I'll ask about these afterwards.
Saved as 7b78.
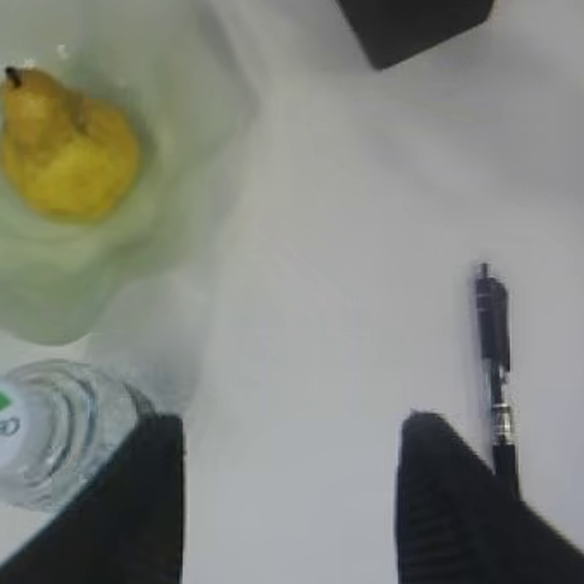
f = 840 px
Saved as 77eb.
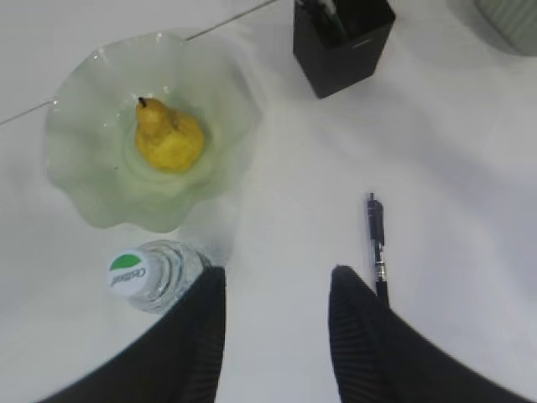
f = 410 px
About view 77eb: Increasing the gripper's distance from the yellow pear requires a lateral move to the right.
